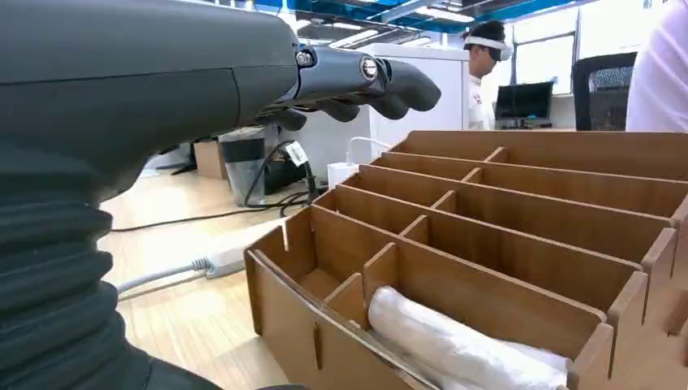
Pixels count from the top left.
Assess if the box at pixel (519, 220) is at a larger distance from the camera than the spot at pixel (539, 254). Yes.
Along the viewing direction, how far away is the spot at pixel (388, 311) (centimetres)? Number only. 16.0
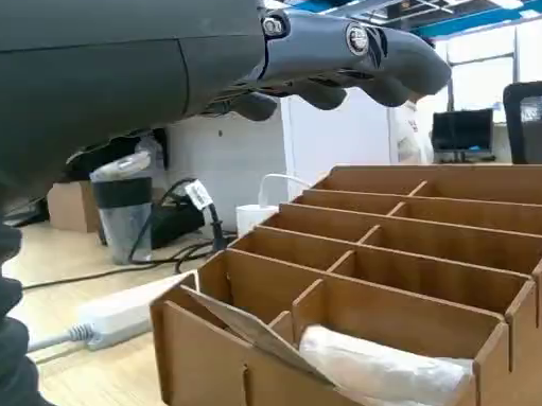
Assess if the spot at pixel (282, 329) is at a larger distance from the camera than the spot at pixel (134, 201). No.
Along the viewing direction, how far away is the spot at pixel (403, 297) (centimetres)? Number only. 18.1
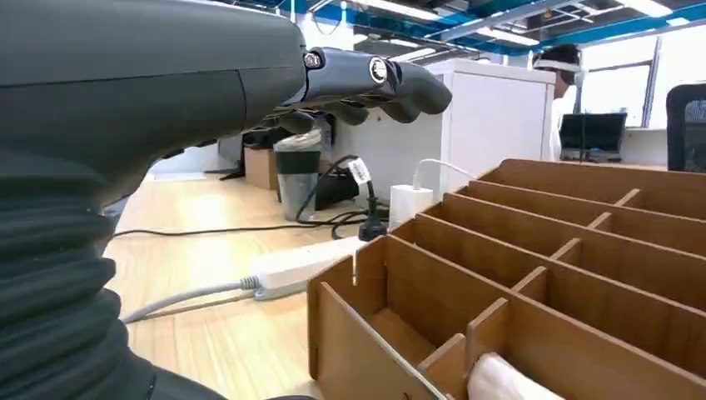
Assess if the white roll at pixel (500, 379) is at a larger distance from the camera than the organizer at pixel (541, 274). No.
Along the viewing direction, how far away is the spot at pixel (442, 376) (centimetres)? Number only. 13.3
